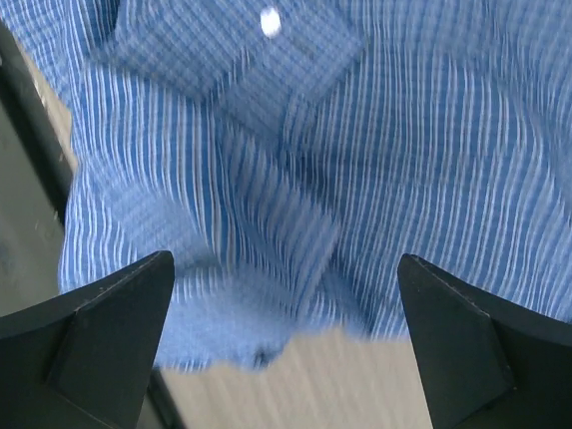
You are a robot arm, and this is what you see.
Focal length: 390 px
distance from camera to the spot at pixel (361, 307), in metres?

0.277 m

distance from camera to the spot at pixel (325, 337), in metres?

0.311 m

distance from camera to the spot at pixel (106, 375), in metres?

0.097 m

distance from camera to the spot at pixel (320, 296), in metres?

0.243 m

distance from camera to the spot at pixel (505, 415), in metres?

0.075 m

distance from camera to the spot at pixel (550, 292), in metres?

0.256 m

